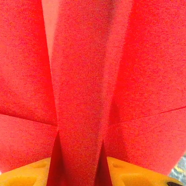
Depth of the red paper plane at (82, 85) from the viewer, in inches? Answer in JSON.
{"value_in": 2.9}
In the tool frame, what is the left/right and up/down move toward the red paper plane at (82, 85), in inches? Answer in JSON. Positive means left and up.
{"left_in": -0.1, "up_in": 1.8}
